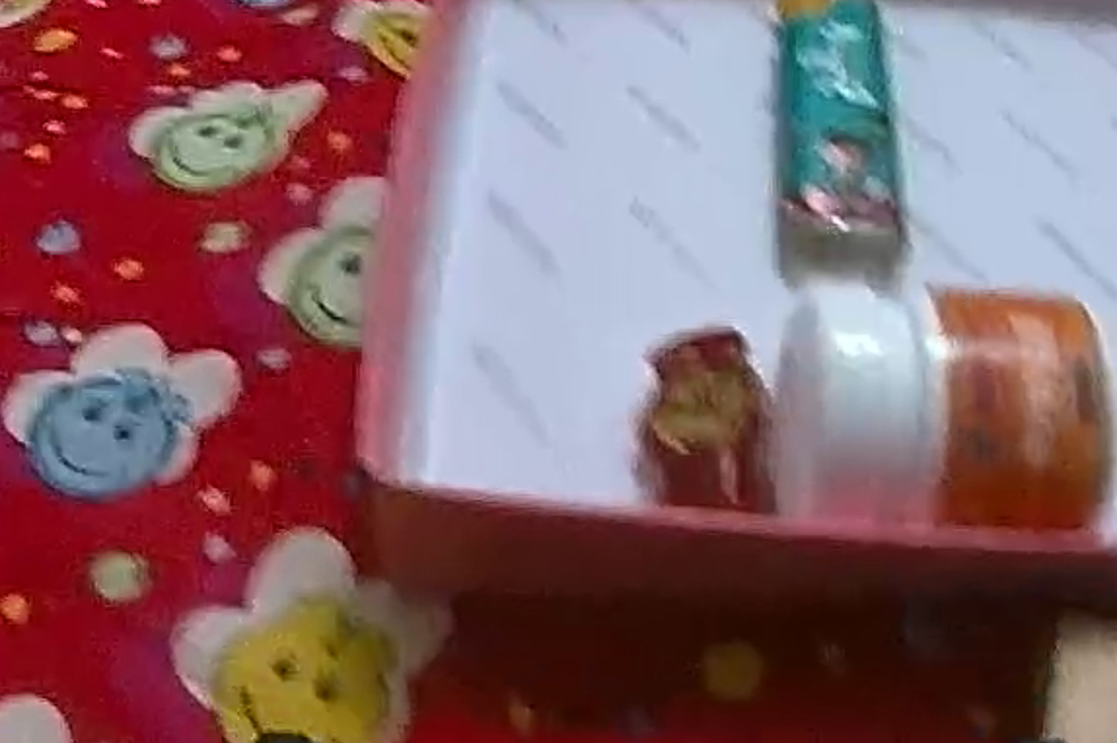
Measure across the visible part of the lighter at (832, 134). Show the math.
Physical span ≈ 2.3 cm
Edges: (777, 138), (896, 130)
Apparent span = sqrt((896 - 777)^2 + (138 - 130)^2) = 119 px
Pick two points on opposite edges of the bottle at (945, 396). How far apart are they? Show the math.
Physical span ≈ 3.2 cm
Edges: (936, 521), (954, 290)
Apparent span = sqrt((954 - 936)^2 + (521 - 290)^2) = 232 px
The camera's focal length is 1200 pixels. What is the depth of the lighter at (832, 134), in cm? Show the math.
Depth = focal length * physical span / apparent span = 1200 * 2.3 / 119 = 23.2 cm
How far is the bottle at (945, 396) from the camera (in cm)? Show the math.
Depth = focal length * physical span / apparent span = 1200 * 3.2 / 232 = 16.6 cm
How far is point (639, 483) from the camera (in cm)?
18.7
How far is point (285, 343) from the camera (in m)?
0.20
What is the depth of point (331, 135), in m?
0.23
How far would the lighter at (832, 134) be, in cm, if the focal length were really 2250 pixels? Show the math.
Depth = focal length * physical span / apparent span = 2250 * 2.3 / 119 = 43.5 cm
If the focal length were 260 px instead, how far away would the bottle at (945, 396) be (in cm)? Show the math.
Depth = focal length * physical span / apparent span = 260 * 3.2 / 232 = 3.6 cm
